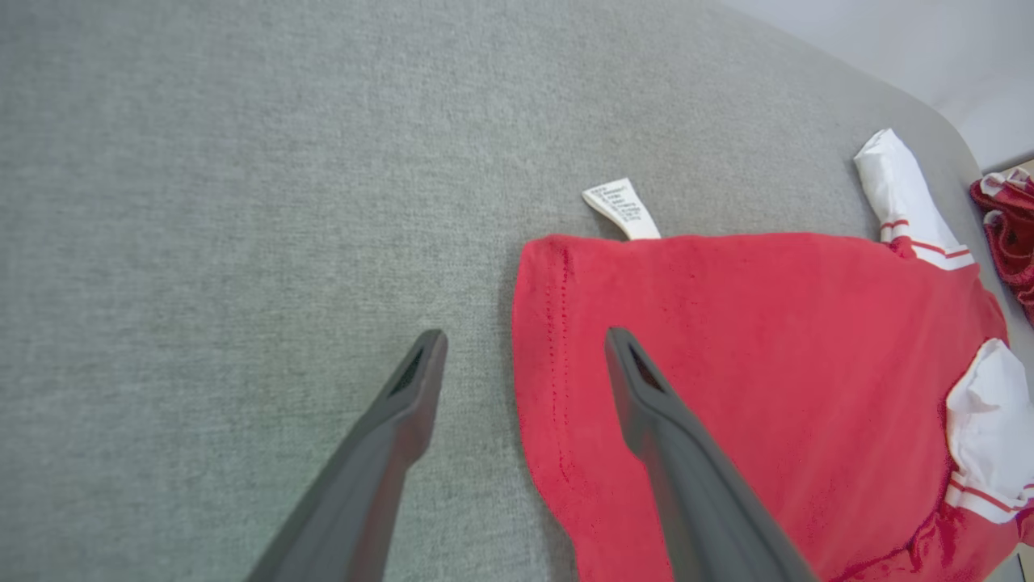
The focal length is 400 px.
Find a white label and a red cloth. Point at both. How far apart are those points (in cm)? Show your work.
White label: pixel (611, 199), depth ≈ 16.6 cm
Red cloth: pixel (809, 334), depth ≈ 17.8 cm
Difference across the image ≈ 11.1 cm
Depth difference = 17.8 - 16.6 = 1.2 cm
Straight-line distance = sqrt(difference across the image^2 + depth difference^2) = sqrt(11.1^2 + 1.2^2) = 11.2 cm
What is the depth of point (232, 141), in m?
0.126
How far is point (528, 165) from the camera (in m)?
0.161
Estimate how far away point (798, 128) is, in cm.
24.9
